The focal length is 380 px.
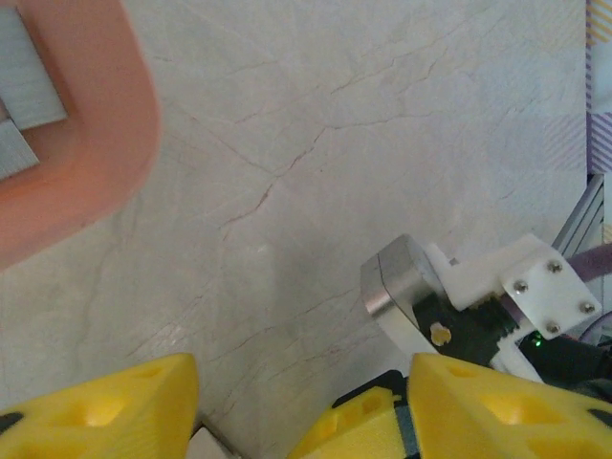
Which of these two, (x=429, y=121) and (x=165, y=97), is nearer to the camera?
(x=165, y=97)

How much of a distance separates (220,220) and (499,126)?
24.8cm

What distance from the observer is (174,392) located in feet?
0.256

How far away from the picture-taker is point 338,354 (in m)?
0.196

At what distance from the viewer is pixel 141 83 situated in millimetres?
77

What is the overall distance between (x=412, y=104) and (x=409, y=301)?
0.460 feet

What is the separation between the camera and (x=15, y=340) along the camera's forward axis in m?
0.104

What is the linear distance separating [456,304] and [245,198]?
0.085 metres

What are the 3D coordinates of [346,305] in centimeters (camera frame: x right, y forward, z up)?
(2.4, 19.5, -3.9)

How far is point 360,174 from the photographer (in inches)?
7.46

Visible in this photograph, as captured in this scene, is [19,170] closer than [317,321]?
Yes

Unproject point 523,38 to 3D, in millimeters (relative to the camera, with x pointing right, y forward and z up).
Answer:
(179, 297, 154)

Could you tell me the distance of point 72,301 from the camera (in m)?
0.112

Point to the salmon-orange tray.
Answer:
(104,163)

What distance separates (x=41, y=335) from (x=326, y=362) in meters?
0.127

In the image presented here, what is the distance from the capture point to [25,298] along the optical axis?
104 mm

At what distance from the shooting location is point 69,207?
8.3 centimetres

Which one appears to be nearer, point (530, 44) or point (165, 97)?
point (165, 97)
